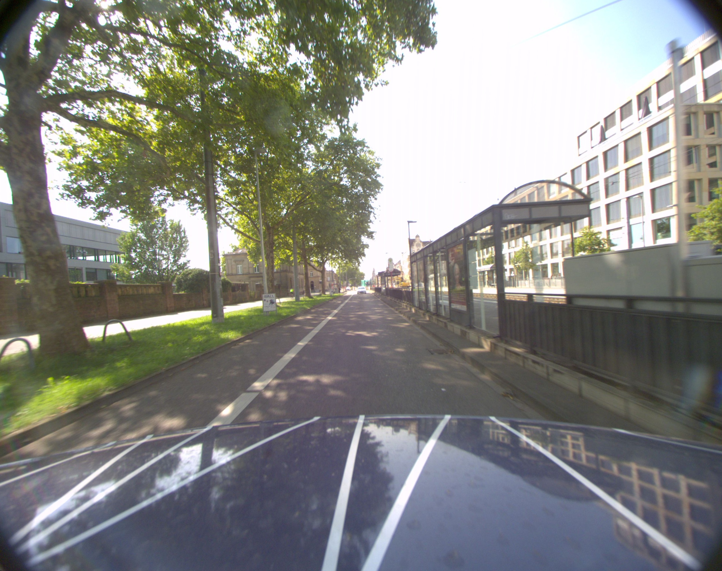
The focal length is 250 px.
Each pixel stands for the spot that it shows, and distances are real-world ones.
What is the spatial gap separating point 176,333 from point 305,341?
5.98 metres

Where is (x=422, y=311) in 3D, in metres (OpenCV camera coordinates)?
(2.60, 0.99, 10.97)

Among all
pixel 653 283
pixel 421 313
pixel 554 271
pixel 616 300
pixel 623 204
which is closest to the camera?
pixel 653 283

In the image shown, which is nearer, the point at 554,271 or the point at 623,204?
the point at 623,204

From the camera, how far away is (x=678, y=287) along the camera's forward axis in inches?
81.5

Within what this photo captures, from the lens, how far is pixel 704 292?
6.27 feet

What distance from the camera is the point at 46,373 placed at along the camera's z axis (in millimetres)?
4891

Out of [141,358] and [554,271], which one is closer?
[141,358]

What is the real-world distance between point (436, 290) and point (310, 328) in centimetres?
514

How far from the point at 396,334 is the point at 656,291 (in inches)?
254

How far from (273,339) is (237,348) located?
46.8 inches

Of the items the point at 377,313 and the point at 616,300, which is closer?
the point at 616,300

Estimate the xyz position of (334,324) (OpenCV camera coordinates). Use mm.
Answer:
(-1188, 1559, 10910)

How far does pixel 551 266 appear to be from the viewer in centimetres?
4727

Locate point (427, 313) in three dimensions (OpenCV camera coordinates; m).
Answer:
(2.59, 0.98, 10.00)

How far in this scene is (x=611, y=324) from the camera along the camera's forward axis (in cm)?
256

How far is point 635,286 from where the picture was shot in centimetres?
238

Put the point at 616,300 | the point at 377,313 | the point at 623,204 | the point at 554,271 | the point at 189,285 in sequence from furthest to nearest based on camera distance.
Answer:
the point at 554,271 → the point at 623,204 → the point at 189,285 → the point at 377,313 → the point at 616,300

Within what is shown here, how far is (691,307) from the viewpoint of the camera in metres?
2.00

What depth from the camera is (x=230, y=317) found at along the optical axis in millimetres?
14564

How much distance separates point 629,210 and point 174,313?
53.9 metres

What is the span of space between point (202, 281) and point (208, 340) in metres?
20.2

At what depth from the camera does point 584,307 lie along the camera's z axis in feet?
9.64
